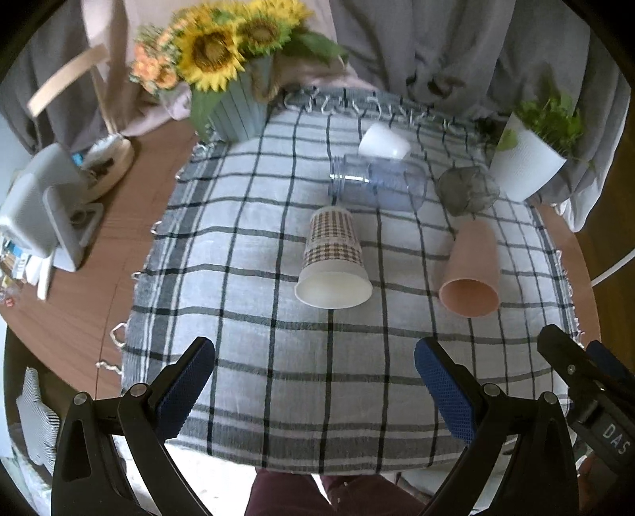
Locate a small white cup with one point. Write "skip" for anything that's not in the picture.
[383, 141]
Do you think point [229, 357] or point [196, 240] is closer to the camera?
Point [229, 357].
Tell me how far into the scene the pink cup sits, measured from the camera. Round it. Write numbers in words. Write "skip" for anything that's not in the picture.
Twenty-one centimetres.
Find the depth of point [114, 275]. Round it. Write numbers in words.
Twenty-seven centimetres.
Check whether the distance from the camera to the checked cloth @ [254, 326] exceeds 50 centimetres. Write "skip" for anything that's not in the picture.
No.
